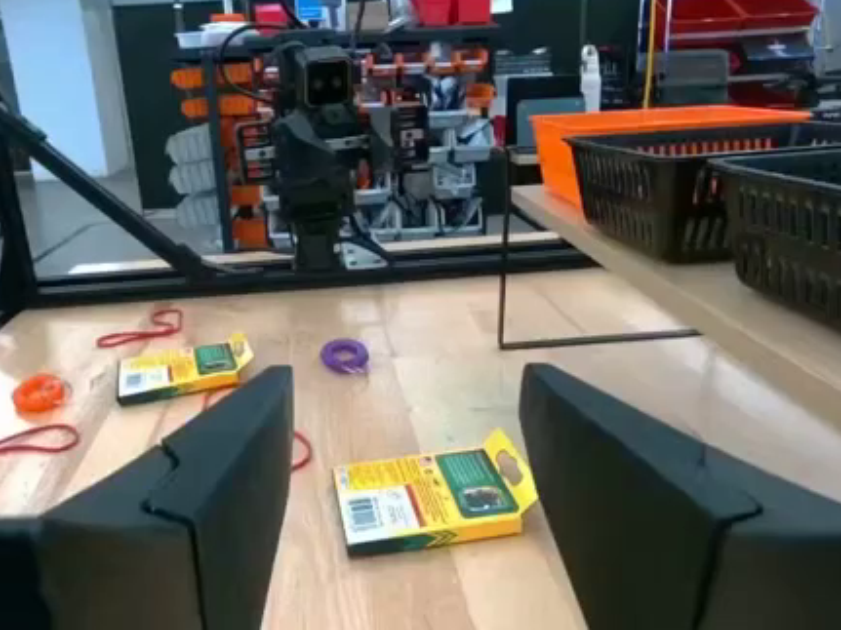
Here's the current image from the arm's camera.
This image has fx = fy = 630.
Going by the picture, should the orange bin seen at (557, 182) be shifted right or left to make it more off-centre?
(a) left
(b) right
b
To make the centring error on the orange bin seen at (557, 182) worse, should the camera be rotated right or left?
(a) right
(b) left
b
